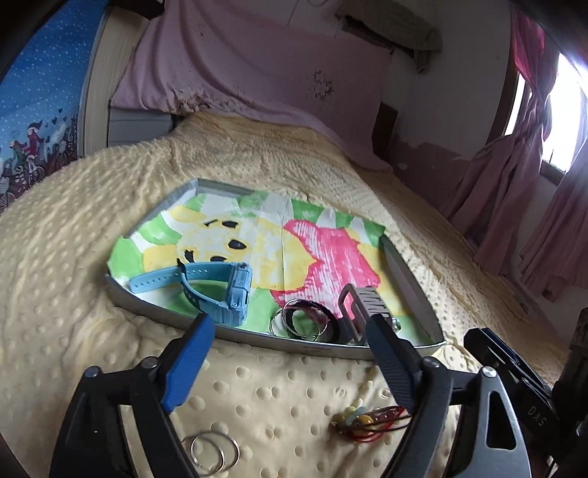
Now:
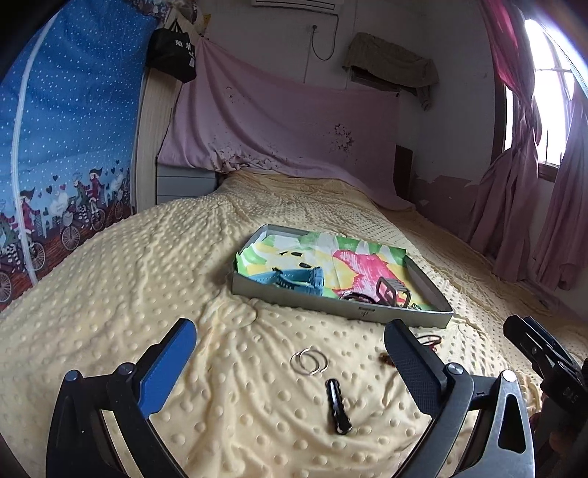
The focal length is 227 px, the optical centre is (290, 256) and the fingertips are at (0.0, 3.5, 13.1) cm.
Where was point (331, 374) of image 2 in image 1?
[243, 474]
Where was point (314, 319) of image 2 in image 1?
[226, 365]
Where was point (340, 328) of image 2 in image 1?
[269, 380]
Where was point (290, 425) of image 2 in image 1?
out of view
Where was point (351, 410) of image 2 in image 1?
out of view
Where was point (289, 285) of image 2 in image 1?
[192, 296]
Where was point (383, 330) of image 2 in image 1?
[343, 369]
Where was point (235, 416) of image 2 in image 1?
out of view
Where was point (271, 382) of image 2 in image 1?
out of view
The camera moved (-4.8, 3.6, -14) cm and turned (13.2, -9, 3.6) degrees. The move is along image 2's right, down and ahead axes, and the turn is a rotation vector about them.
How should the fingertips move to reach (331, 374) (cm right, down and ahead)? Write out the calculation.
In image 1: (243, 474)
Lens distortion: too large to triangulate
Depth ~ 20.0 cm
Right of the camera ~ 4.0 cm
Down from the camera ~ 11.7 cm
Offset = (right, down, depth) - fingertips = (4.0, 11.7, 20.0) - (0.0, 3.5, 13.1) = (4.0, 8.2, 6.9) cm
Would the fingertips close on that exact spot? no
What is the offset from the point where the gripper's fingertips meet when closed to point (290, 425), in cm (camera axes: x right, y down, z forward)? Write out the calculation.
In image 1: out of view, so can't triangulate
Depth ~ 14.8 cm
Right of the camera ~ 0.0 cm
Down from the camera ~ 13.8 cm
Offset = (right, down, depth) - fingertips = (0.0, 13.8, 14.8) - (0.0, 3.5, 13.1) = (0.0, 10.3, 1.7) cm
Would the fingertips close on that exact spot? no
